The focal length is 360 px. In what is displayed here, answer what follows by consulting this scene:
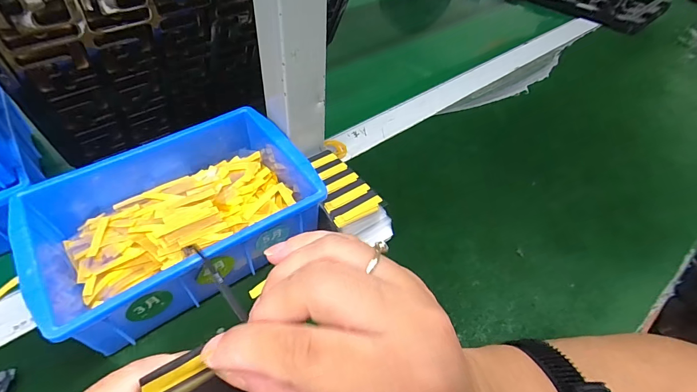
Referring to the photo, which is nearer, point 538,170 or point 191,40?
point 191,40

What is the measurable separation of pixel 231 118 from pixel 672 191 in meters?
0.447

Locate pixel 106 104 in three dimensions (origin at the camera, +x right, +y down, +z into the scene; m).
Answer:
(-0.211, -0.080, 0.317)

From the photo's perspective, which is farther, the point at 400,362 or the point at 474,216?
the point at 474,216

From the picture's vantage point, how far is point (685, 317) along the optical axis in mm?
901

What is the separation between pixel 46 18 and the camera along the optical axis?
0.219m

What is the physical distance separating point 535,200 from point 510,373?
251mm

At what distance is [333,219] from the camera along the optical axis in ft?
0.978

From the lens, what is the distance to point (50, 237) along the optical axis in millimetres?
275

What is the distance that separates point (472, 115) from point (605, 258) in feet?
0.735

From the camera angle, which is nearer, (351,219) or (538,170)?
(351,219)

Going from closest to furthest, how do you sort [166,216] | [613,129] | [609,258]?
[166,216] → [609,258] → [613,129]

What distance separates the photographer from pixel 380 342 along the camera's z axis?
0.380 feet

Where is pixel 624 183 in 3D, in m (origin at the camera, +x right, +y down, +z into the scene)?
(0.298, -0.014, 0.393)

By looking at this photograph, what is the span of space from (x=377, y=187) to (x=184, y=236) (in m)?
0.186

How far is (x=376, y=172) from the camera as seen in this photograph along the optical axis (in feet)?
1.277

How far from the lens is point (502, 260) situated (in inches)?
12.75

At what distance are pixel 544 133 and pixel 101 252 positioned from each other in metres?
0.473

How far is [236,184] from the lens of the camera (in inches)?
13.13

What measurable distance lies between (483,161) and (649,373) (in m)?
0.255

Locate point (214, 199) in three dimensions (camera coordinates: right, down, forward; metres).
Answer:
(-0.117, 0.003, 0.319)

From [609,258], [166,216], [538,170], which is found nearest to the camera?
[166,216]

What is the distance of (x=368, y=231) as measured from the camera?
0.302 metres
